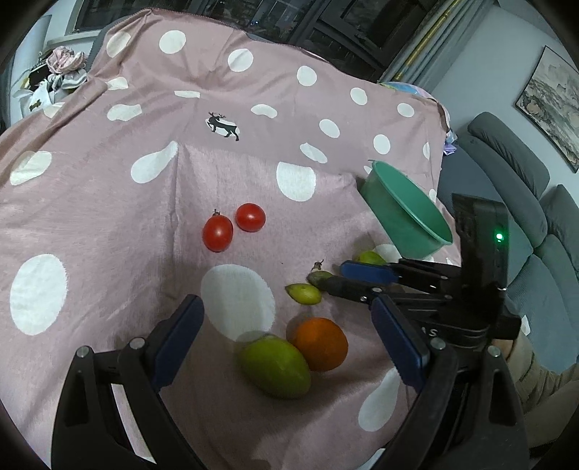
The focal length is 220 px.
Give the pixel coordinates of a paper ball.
Not in this picture
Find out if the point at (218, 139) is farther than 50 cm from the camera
No
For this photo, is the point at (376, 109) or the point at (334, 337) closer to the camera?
point at (334, 337)
